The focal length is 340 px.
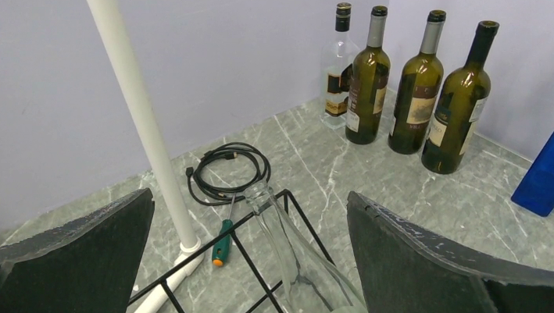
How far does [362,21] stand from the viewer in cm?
89.7

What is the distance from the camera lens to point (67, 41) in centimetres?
54.4

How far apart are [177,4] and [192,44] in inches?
3.12

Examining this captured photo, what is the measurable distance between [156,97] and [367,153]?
18.43 inches

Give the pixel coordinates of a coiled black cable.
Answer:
(230, 172)

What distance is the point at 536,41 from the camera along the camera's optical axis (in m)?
0.676

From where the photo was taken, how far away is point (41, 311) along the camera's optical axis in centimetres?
7.3

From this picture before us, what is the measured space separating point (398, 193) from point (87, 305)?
2.106ft

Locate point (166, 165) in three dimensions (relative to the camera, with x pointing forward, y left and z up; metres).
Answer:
(0.421, 0.141, -0.012)

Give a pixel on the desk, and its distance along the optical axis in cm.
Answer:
(370, 180), 69.4 cm

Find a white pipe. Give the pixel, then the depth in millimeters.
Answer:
(134, 102), 359 millimeters

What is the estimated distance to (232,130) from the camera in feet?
2.751

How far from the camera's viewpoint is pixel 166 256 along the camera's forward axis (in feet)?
1.886

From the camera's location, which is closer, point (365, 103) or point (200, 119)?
point (365, 103)

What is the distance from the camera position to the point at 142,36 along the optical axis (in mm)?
607

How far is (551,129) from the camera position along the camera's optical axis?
28.19 inches

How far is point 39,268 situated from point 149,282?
525mm

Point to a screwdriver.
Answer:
[223, 243]

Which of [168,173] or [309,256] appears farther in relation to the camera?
[168,173]

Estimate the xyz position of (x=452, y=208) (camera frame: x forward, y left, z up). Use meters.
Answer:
(0.633, -0.323, -0.097)
